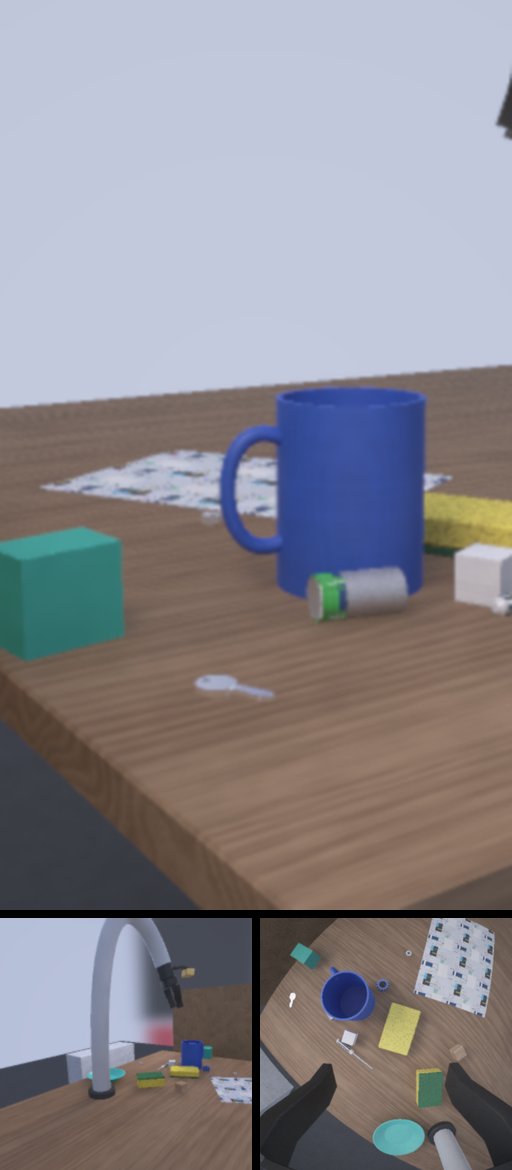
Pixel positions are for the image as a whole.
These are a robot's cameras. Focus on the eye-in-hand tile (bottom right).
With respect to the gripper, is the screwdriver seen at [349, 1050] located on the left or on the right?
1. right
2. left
2. left
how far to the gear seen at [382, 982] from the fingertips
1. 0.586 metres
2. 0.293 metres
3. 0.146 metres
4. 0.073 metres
2. 0.293 metres
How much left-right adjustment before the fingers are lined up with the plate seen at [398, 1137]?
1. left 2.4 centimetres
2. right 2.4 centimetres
2. right 2.4 centimetres
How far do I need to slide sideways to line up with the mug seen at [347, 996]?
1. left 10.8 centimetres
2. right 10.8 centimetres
1. left 10.8 centimetres
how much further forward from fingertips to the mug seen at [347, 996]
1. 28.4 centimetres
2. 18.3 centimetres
1. 28.4 centimetres
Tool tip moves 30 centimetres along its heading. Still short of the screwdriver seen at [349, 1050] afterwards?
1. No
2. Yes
1. No
